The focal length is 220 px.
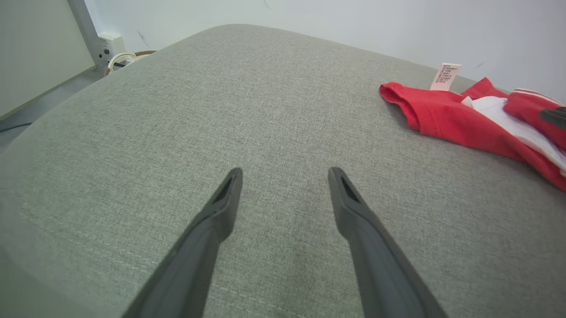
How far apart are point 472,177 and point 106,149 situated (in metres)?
0.313

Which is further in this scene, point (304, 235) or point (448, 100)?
point (448, 100)

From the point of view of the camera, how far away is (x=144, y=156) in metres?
0.168

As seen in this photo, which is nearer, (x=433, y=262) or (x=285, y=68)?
(x=433, y=262)

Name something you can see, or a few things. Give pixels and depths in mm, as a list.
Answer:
- garment (468,119): 192 mm

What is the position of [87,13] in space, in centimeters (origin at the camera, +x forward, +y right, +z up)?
(60.7, -59.8, 48.0)

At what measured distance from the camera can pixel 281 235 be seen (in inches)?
5.69

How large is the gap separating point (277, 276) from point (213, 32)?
0.397 meters

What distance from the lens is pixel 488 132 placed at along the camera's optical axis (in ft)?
0.619

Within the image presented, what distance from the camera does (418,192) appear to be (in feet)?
0.552

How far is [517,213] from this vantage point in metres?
0.164

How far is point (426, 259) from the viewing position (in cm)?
14.2

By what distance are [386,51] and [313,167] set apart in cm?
53.2

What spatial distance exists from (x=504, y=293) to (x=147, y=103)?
0.327m

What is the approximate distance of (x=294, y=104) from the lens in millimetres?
219

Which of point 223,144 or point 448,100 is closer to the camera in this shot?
point 223,144

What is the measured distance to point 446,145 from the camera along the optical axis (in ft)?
0.660

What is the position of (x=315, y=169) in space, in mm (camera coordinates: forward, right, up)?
(173, 27, 0)
